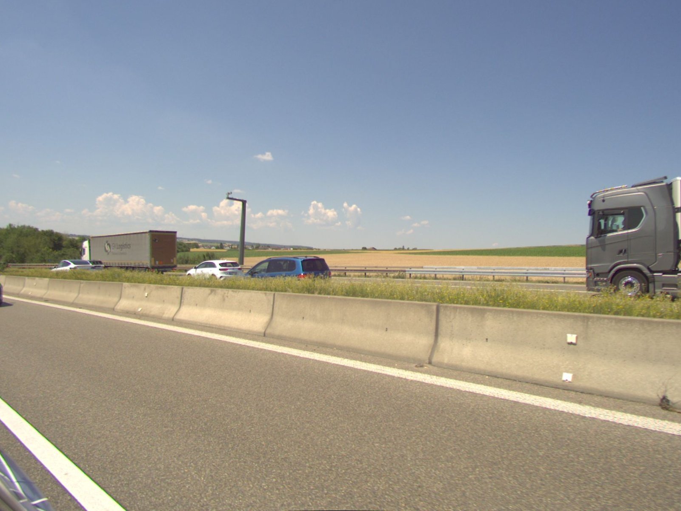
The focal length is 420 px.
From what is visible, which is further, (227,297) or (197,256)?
(197,256)

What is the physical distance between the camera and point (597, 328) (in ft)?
15.0

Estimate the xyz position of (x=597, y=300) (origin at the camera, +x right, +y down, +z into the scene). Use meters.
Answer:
(3.86, 0.66, 6.39)

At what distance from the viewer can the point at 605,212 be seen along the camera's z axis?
1508cm

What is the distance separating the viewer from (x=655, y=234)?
1401cm

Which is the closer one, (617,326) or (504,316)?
(617,326)

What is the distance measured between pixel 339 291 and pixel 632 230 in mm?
11818

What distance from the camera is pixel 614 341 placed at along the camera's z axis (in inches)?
175

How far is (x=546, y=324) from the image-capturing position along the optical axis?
4921mm

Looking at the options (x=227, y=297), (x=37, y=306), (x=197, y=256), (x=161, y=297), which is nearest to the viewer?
(x=227, y=297)

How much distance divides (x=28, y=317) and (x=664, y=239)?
1946 cm

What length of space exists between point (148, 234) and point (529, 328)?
1475 inches

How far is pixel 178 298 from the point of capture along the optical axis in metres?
10.5

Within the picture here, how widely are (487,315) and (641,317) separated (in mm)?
1883

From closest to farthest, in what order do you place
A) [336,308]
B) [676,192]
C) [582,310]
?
[582,310]
[336,308]
[676,192]

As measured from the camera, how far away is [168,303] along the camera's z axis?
1074 cm

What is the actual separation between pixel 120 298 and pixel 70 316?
134 cm

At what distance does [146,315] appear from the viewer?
11.1 m

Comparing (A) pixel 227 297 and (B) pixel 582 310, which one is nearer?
(B) pixel 582 310

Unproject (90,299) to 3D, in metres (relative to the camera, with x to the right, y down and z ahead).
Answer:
(-8.25, 1.41, 14.01)

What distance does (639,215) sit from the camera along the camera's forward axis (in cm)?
1433

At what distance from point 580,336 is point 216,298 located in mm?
7149

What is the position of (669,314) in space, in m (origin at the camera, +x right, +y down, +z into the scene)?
(4.05, 0.71, 5.23)
